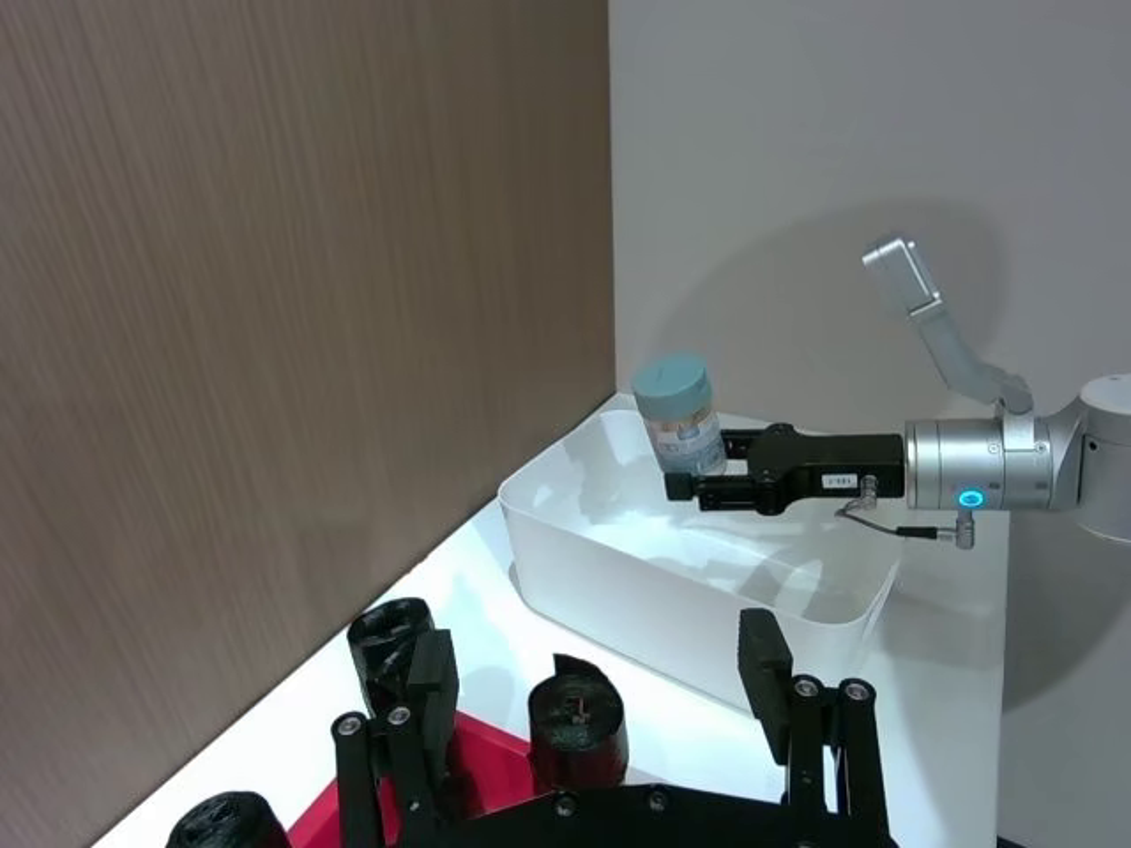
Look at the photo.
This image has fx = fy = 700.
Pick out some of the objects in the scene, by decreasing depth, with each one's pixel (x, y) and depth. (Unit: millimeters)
white plastic bin: [601, 552], 514 mm
red plastic tray: [495, 762], 419 mm
black cylindrical container: [382, 640], 364 mm
black cylindrical container: [578, 732], 309 mm

